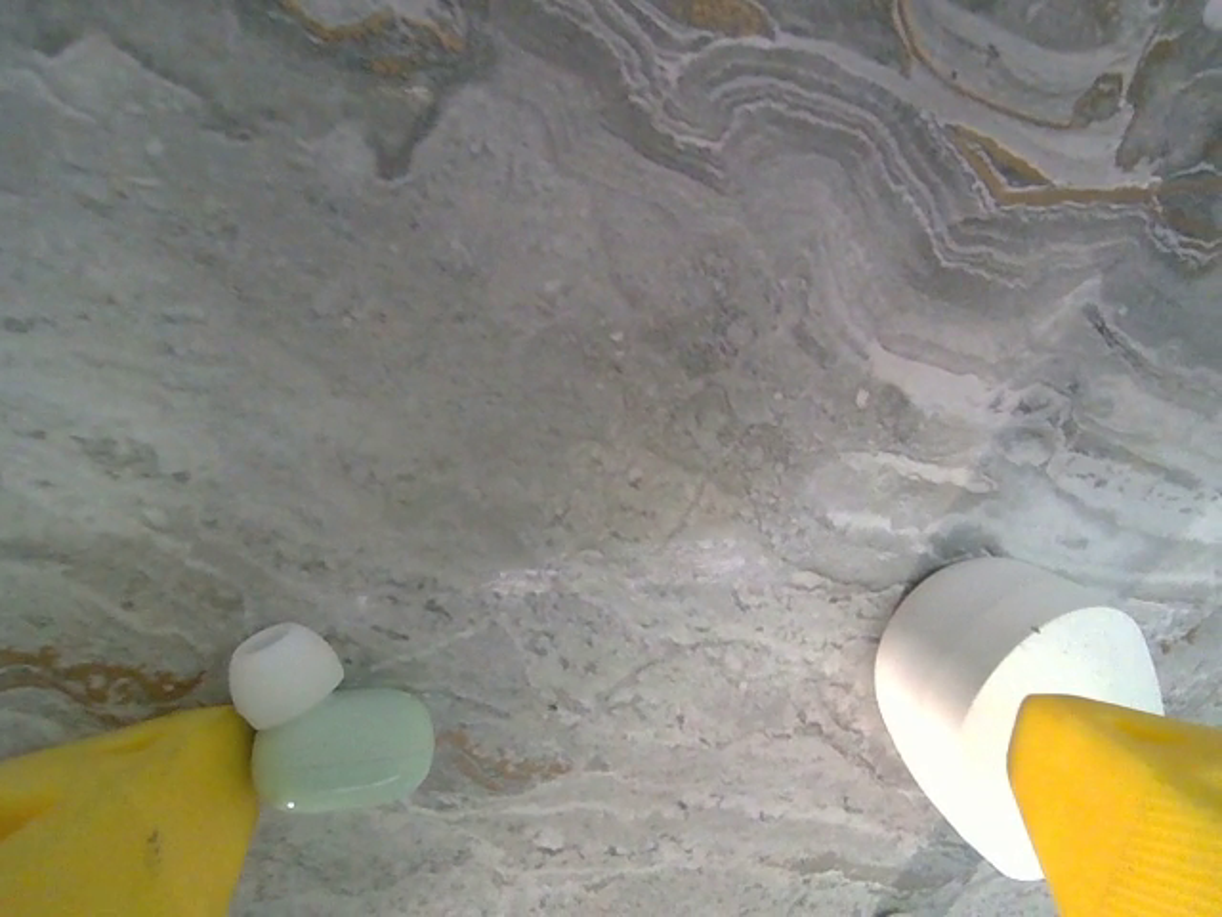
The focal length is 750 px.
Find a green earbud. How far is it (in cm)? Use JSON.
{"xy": [340, 747], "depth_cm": 9.2}
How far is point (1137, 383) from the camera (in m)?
0.134
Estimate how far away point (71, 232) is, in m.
0.074
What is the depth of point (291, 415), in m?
0.087
